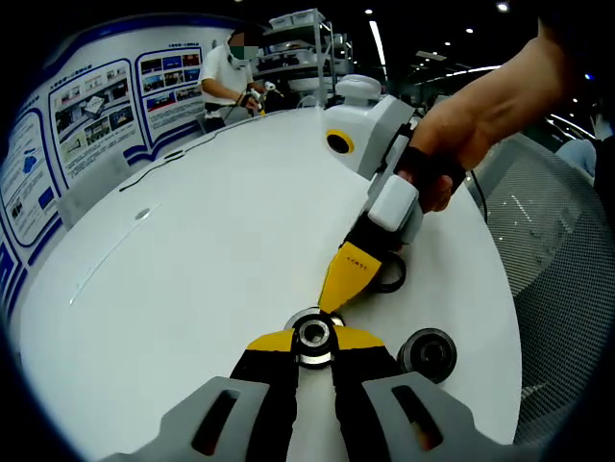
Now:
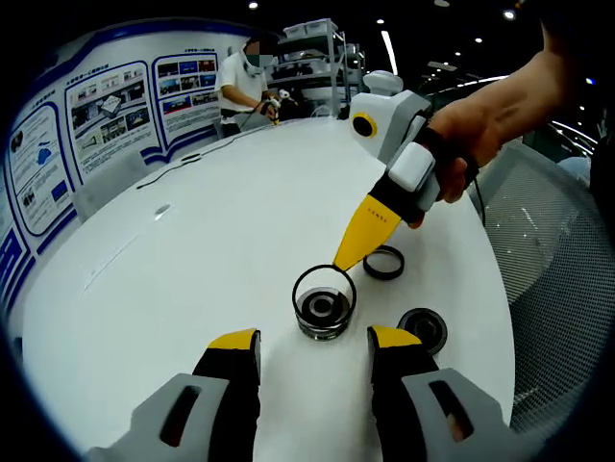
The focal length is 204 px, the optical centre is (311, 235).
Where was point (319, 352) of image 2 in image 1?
[315, 381]
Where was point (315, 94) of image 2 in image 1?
[302, 85]
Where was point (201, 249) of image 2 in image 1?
[181, 260]
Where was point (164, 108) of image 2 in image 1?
[148, 105]
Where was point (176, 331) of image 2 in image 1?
[160, 356]
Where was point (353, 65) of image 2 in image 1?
[340, 56]
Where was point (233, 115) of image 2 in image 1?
[217, 109]
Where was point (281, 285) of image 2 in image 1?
[268, 303]
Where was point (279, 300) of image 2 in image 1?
[266, 321]
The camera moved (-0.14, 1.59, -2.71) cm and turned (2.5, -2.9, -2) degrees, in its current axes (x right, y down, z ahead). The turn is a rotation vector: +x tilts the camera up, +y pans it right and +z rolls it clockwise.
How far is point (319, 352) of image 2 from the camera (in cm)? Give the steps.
In image 1: (315, 381)
Lens distortion: too large to triangulate
Estimated depth ≈ 13.6 cm
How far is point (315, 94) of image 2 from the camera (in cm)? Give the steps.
In image 1: (302, 85)
Lens distortion: too large to triangulate
Estimated depth ≈ 248.4 cm
